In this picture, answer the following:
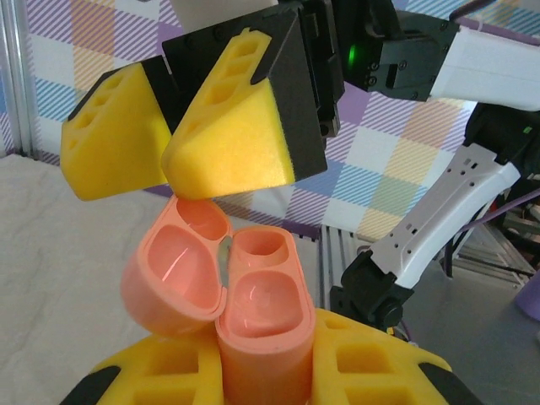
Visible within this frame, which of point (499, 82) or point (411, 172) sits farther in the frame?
point (411, 172)

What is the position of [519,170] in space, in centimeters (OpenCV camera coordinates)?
(28.5, -3.8, 36.7)

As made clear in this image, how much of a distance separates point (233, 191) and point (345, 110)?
62.5cm

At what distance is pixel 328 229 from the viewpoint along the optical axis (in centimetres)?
78.7

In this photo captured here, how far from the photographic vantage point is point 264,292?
0.08 meters

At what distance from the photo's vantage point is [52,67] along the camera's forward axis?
703 millimetres

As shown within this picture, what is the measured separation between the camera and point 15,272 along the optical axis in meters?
0.48

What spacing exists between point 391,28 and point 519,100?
0.666 ft

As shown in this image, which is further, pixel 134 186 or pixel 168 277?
pixel 134 186

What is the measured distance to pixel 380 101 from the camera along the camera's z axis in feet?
2.15

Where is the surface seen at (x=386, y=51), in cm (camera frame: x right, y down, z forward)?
(7.7, -9.6, 20.7)

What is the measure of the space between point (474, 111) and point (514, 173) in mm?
89

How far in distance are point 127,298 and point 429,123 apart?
2.370ft

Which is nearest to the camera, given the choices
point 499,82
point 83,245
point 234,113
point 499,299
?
point 234,113

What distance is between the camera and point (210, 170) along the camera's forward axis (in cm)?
9.2

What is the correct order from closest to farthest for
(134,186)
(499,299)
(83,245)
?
(134,186) < (83,245) < (499,299)

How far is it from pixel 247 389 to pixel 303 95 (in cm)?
8.7

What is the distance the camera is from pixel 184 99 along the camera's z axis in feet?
0.55

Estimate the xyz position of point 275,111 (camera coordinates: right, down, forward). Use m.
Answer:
(0.003, -0.026, 0.095)

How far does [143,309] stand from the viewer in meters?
0.06

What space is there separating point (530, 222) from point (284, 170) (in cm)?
130.4

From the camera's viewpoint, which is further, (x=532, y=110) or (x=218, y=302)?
(x=532, y=110)

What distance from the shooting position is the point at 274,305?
0.07 m
